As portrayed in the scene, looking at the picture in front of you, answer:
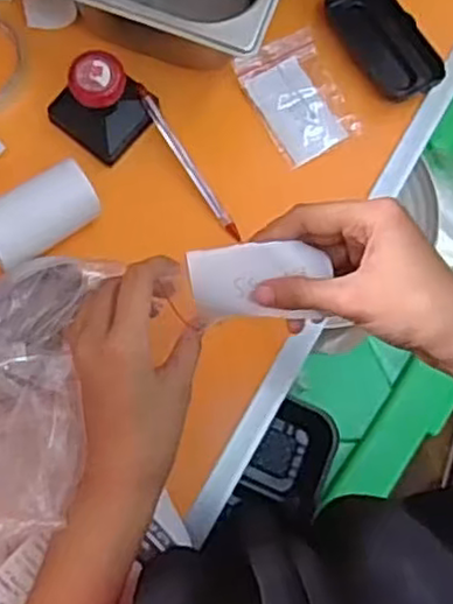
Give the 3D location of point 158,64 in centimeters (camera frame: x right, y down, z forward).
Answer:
(-5.5, -19.2, 61.1)

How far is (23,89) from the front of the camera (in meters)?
0.581

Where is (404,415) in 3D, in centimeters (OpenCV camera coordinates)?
(15.8, 9.9, 71.2)

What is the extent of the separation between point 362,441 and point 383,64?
32.7 centimetres

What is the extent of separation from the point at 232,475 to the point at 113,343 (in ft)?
0.602

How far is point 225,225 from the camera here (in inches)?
22.95

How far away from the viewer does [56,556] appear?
39.5cm

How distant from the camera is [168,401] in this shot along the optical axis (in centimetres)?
41.6

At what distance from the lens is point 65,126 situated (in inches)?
22.71

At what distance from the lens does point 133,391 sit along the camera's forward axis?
0.398m

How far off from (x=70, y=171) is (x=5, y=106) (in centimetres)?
8.6

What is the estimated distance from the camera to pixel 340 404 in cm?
72.5

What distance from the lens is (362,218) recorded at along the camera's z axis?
0.401m

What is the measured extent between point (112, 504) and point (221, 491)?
6.13 inches

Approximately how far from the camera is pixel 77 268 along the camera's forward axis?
0.510 meters

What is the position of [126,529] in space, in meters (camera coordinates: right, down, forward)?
(-0.050, 0.112, 0.397)
